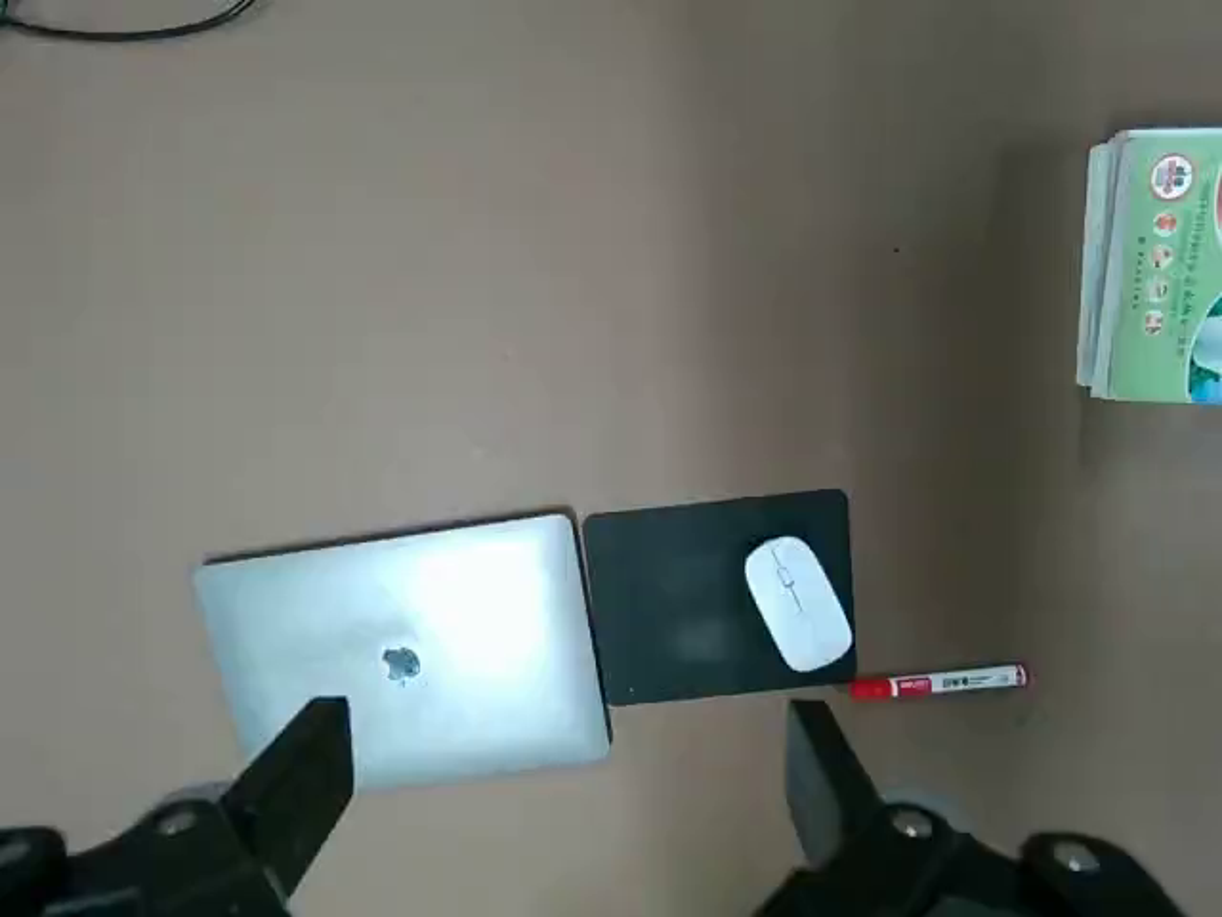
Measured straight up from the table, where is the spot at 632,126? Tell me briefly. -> It's 0.0 cm up.
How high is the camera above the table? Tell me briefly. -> It's 56.5 cm up.
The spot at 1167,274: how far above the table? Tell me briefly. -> It's 4.0 cm up.
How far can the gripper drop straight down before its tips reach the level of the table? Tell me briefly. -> The drop is 42.1 cm.
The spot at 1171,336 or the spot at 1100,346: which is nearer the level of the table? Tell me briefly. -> It's the spot at 1100,346.
